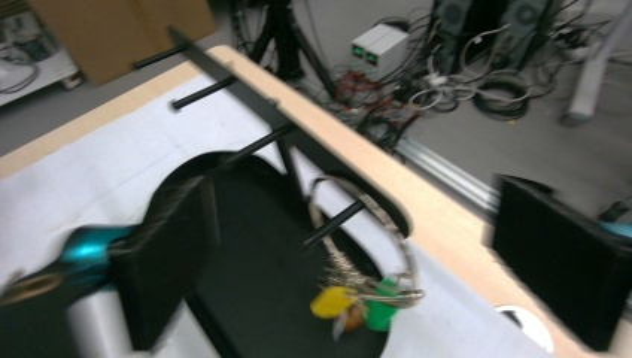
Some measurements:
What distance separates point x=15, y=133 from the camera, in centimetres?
151cm

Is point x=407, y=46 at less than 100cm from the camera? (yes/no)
no

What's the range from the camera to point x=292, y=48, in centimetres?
141cm

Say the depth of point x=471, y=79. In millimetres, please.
1404mm

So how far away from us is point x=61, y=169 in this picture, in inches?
18in

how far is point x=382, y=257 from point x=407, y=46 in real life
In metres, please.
1.46m

